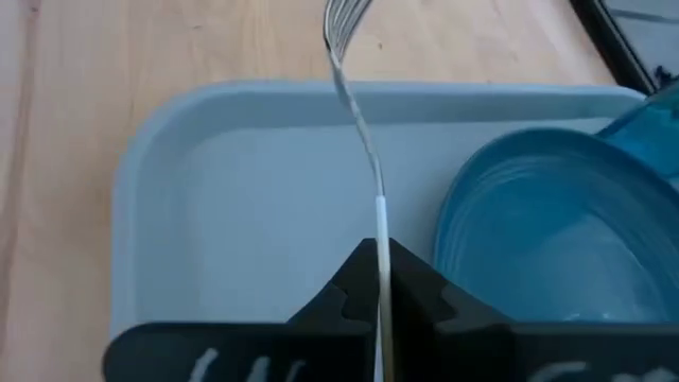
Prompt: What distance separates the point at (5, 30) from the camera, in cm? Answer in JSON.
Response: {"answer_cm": 19.0}

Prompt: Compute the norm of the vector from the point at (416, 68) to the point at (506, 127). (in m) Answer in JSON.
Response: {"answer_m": 0.085}

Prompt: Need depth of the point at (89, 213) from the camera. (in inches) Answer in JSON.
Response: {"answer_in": 6.6}

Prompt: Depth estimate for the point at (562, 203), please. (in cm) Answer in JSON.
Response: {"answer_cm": 25.0}

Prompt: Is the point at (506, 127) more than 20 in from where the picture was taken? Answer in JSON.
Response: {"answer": false}

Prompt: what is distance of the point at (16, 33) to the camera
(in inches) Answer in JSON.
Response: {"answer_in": 7.5}

